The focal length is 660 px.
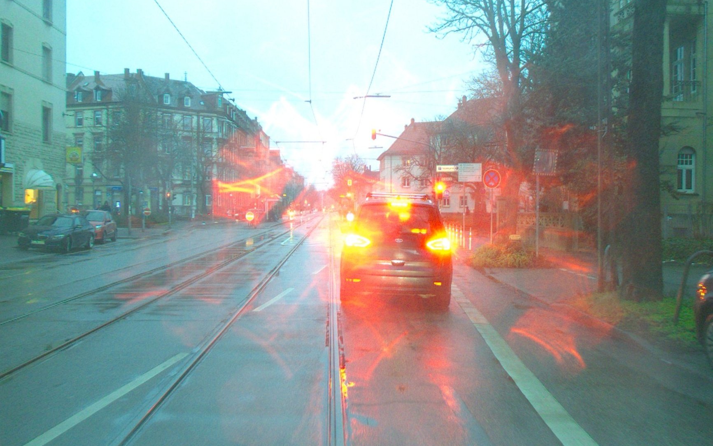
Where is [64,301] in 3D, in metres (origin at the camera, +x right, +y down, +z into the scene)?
(-5.00, 1.28, 11.51)

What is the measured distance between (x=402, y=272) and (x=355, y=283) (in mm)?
753

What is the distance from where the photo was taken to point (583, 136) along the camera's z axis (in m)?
25.7

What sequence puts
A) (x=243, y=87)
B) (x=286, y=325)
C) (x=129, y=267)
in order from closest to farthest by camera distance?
(x=286, y=325)
(x=129, y=267)
(x=243, y=87)

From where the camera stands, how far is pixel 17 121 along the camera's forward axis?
36566 millimetres

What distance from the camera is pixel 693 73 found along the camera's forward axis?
27.6 meters

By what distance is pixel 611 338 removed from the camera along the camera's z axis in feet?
29.2

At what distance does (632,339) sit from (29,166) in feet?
121

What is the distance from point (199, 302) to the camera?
11.4m

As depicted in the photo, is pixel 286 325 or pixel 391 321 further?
pixel 391 321

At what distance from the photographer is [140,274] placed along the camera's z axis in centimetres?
1607

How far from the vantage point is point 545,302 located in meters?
12.3

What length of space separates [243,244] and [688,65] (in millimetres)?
34349

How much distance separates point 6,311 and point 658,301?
32.7 ft

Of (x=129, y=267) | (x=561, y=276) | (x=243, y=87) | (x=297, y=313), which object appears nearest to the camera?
(x=297, y=313)

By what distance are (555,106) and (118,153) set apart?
47.1 meters

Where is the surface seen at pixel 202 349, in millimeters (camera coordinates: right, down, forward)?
(-1714, 1336, 7442)

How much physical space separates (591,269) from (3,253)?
20.6m

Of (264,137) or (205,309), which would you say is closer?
(205,309)

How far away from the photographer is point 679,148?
86.1ft

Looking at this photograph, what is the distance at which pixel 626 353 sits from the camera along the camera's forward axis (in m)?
7.82

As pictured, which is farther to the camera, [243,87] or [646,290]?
[243,87]

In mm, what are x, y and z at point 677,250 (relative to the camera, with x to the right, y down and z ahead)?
(10032, 822, 20609)
